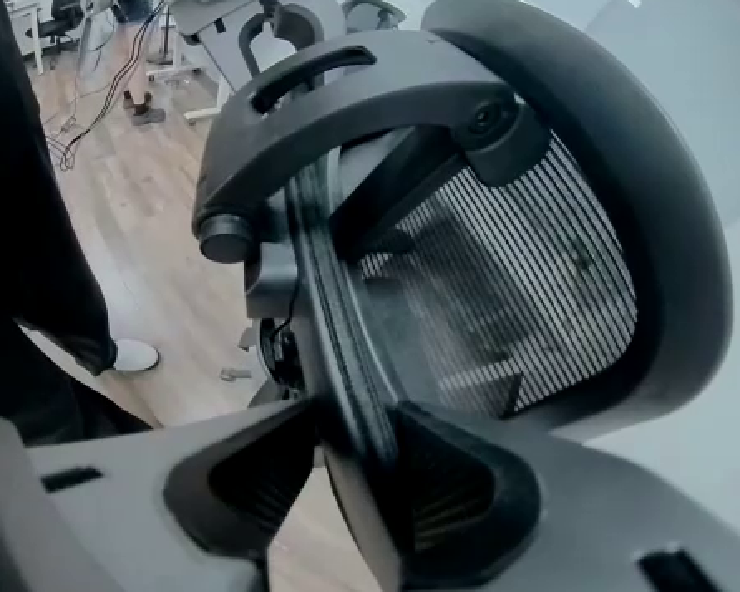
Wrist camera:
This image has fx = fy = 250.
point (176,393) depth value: 0.815 meters.
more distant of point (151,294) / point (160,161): Point (160,161).
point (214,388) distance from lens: 0.897 meters.
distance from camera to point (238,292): 1.111 meters.
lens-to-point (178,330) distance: 0.914 meters.
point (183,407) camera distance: 0.806 meters.
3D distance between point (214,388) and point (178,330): 0.297 meters.
